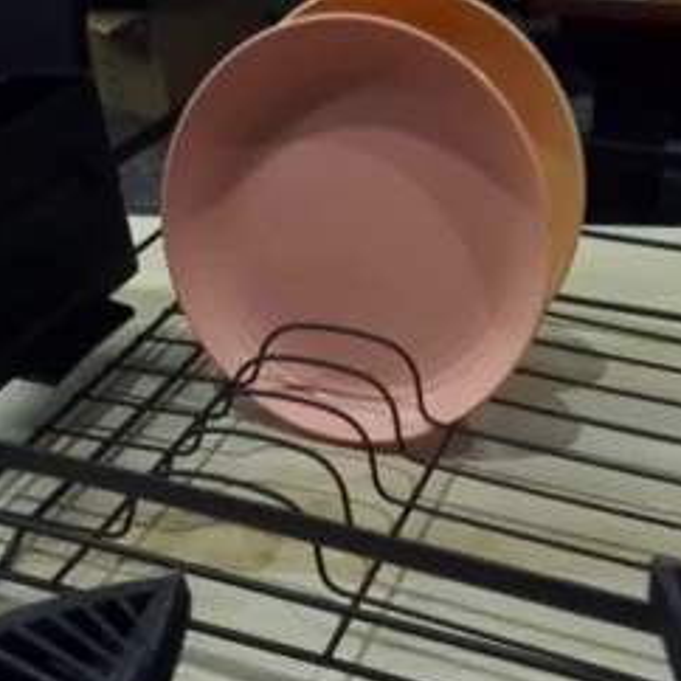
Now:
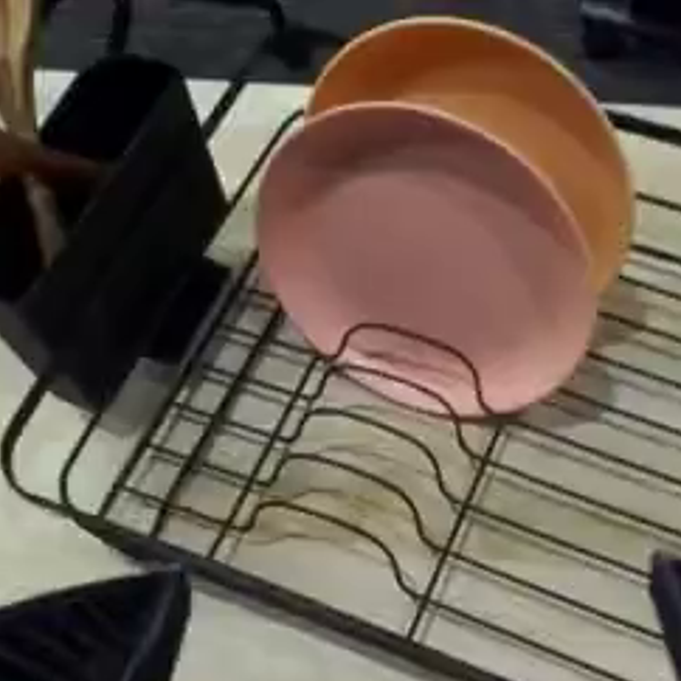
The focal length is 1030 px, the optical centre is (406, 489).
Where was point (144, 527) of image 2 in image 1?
out of view
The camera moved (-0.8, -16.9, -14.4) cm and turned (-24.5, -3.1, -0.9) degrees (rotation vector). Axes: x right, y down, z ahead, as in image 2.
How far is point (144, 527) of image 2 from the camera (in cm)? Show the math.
In image 1: out of view, so can't triangulate
Estimated depth: about 54.1 cm
